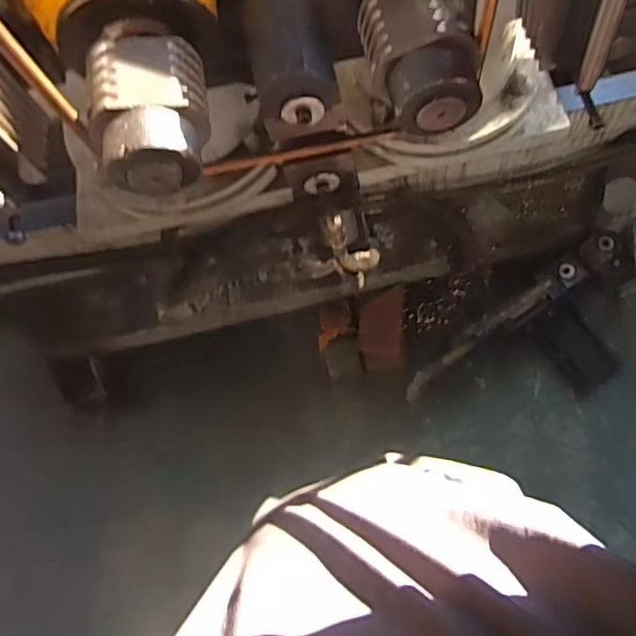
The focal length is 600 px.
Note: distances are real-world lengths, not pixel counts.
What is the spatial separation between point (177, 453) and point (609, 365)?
1204 millimetres

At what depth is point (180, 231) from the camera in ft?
3.957

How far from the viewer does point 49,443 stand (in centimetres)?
176.1

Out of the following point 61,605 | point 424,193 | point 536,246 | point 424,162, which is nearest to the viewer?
point 424,162

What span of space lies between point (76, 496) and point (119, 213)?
1.024 m

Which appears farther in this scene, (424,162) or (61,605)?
(61,605)

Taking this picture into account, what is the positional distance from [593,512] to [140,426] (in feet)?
3.983

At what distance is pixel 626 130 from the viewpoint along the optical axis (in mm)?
1143

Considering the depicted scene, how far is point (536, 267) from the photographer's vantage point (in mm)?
1439

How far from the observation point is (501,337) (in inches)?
58.67

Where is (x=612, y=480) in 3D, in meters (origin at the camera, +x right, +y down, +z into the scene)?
(0.713, 0.384, 1.420)

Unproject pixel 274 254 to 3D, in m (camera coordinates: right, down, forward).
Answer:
(-0.093, -0.154, 1.384)

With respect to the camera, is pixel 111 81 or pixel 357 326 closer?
pixel 111 81

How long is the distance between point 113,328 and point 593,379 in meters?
1.165

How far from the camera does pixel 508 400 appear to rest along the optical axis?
1.498 meters

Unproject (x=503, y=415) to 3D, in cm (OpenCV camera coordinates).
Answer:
(47.5, 24.0, 150.5)

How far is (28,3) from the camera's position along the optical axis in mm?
441

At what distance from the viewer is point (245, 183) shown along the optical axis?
1008mm

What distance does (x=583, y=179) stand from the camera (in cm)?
126.2

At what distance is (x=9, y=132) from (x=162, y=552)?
5.175 ft

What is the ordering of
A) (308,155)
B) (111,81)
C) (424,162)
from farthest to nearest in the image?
(424,162) → (308,155) → (111,81)

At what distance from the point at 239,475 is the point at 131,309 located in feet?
2.132

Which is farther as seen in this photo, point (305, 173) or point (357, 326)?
point (357, 326)
